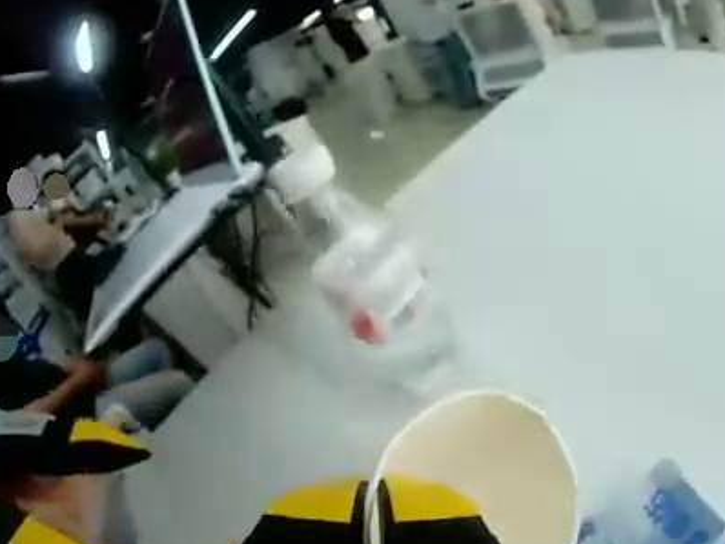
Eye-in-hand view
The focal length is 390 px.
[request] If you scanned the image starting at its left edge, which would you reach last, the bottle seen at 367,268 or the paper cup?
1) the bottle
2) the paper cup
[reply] 2
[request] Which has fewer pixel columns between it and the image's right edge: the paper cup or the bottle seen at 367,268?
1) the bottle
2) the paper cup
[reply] 2
